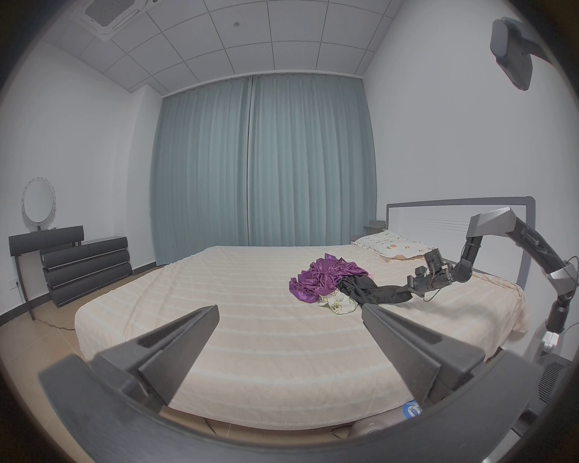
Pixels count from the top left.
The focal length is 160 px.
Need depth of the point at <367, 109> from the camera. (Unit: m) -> 1.768m
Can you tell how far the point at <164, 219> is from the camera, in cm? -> 199.6cm
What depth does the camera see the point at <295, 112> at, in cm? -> 180.6cm
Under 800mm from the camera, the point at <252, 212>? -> No
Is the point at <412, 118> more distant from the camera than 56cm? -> Yes
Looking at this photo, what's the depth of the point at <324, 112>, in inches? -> 70.8in
